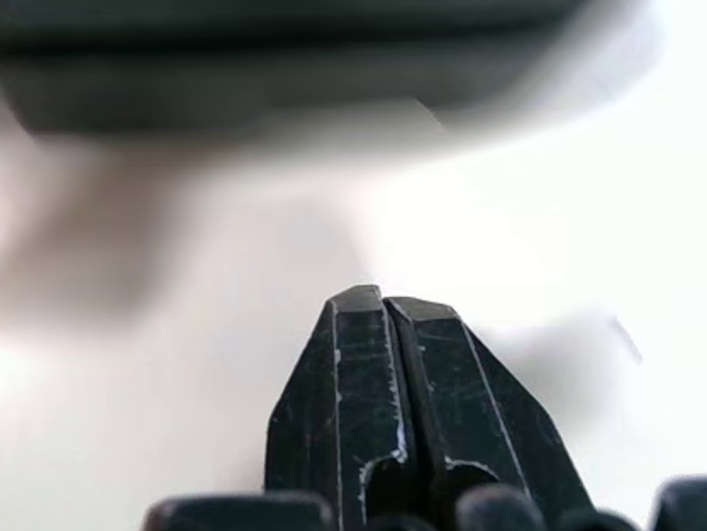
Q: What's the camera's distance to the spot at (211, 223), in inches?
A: 5 inches
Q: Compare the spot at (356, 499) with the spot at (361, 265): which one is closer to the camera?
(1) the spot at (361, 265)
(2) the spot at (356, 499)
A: 2
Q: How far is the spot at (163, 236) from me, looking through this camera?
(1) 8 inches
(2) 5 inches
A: 2
